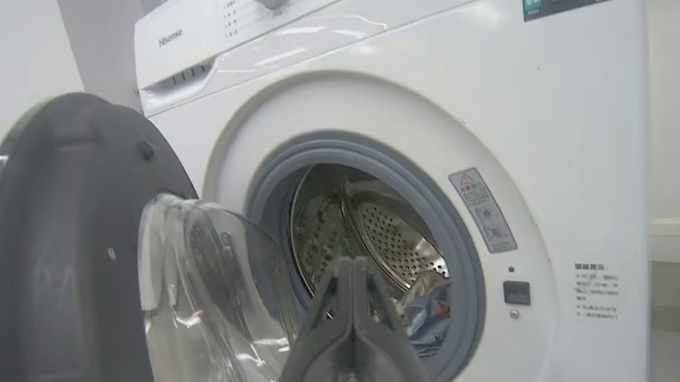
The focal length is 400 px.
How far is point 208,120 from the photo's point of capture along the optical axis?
48.7 centimetres

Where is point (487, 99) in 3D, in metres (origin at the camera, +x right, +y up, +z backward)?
(0.111, 0.069, -0.304)

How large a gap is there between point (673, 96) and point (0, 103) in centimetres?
196.5

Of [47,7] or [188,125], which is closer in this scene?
[188,125]

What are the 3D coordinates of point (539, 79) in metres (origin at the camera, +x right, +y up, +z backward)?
(0.139, 0.078, -0.281)

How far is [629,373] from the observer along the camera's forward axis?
292mm

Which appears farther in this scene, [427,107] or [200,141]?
[200,141]

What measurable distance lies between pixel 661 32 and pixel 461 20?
0.775 meters

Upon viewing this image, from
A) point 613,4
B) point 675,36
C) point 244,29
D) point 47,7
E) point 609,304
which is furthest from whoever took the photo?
point 47,7

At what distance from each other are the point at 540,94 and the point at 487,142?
50 mm

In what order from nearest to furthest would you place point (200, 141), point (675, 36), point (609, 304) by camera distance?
1. point (609, 304)
2. point (200, 141)
3. point (675, 36)

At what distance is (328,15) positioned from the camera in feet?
1.203

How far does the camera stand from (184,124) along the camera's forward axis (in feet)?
1.681

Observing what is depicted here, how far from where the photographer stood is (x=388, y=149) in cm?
37.3

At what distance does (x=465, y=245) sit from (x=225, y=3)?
0.355 metres

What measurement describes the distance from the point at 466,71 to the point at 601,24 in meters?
0.090

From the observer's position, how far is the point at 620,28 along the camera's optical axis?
0.817 ft

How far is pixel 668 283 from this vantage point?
85.1 centimetres

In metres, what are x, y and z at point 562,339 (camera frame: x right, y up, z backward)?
(0.179, -0.120, -0.316)

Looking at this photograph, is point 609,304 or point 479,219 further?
point 479,219

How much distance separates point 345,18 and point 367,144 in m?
0.114

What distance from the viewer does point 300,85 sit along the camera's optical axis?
41.0cm

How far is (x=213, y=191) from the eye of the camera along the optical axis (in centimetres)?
53.3
